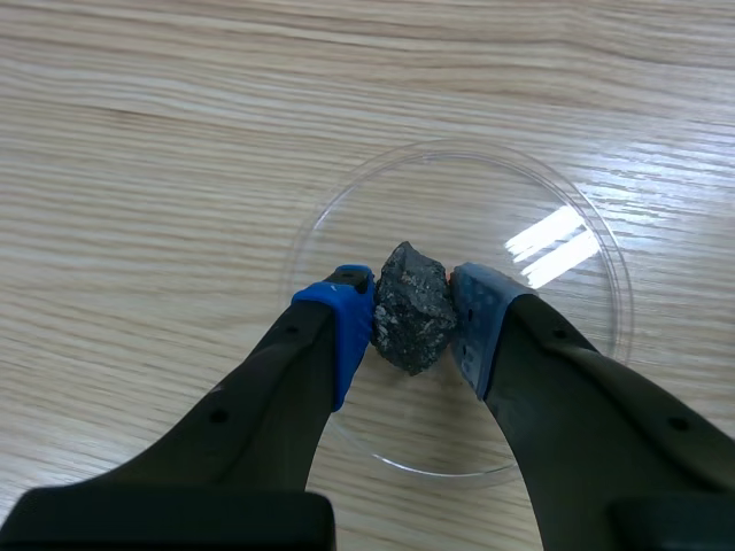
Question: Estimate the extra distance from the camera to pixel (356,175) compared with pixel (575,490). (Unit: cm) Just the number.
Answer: 5.8

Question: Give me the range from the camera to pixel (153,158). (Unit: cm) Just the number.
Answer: 15.2

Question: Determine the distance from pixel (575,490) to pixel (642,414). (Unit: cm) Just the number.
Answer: 2.3

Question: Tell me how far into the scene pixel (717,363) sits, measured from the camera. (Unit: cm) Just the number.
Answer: 12.0

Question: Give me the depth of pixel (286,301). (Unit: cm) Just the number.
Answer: 13.8

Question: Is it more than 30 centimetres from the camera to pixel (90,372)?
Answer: No.

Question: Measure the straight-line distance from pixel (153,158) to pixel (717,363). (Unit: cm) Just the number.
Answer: 18.1

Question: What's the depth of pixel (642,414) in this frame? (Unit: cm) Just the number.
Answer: 7.0

